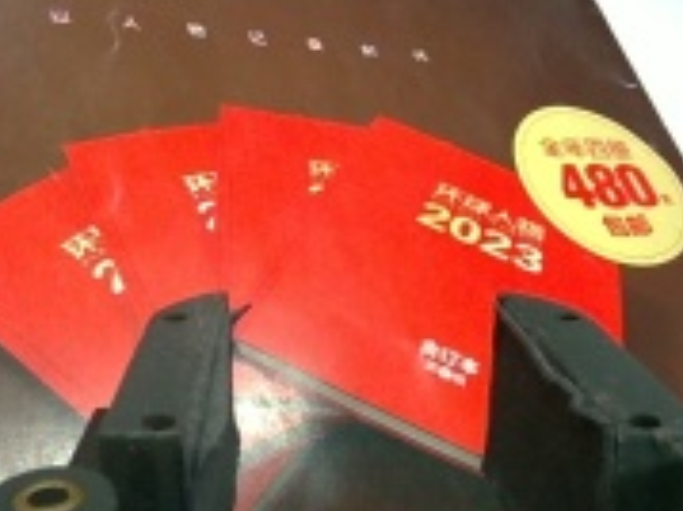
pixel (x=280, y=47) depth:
17.0 centimeters
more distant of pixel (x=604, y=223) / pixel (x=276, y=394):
pixel (x=604, y=223)
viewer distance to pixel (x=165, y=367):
8.1 centimeters
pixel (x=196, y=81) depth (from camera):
15.5 centimeters
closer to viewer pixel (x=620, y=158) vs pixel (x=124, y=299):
pixel (x=124, y=299)
